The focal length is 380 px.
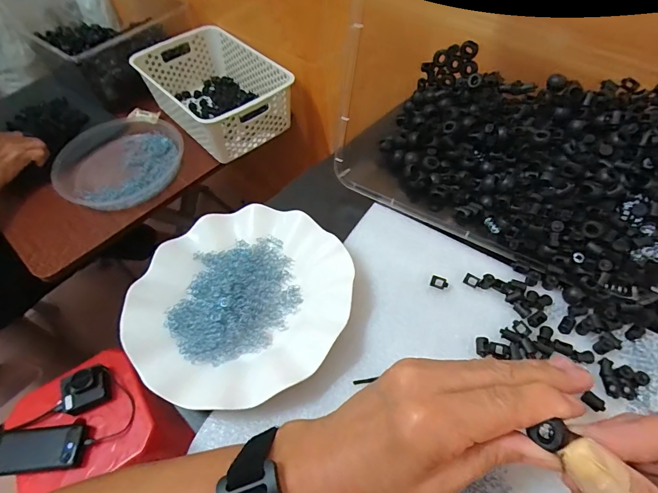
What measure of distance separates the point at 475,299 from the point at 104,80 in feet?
2.933

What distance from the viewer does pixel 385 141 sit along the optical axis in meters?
0.417

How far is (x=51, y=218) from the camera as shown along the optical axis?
2.221ft

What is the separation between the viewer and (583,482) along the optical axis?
16.8 centimetres

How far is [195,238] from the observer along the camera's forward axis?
36.0 cm

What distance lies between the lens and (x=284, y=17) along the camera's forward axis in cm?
68.0

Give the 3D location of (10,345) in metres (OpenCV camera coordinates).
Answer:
(-0.716, 0.223, 0.856)

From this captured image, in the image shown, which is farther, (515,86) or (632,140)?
(515,86)

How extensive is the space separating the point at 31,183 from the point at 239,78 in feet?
1.544

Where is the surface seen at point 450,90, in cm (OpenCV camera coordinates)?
(13.0, -16.6, 40.5)

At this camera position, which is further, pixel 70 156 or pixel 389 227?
pixel 70 156

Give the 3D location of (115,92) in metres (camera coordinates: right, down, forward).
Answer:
(-0.481, -0.348, 0.860)

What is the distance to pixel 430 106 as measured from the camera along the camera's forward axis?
0.405 meters

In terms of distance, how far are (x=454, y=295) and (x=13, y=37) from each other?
1532 millimetres

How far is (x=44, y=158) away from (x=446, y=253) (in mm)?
760

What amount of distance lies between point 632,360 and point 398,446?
0.228 m

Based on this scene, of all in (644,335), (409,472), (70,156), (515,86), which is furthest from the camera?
(70,156)

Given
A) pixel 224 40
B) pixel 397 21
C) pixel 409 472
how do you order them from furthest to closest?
1. pixel 224 40
2. pixel 397 21
3. pixel 409 472

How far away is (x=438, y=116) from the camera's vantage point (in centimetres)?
40.6

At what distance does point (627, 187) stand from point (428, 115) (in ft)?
0.628

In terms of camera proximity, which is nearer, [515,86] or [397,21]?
[515,86]

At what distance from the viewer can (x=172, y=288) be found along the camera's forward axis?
33.1 cm

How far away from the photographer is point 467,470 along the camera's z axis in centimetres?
18.4
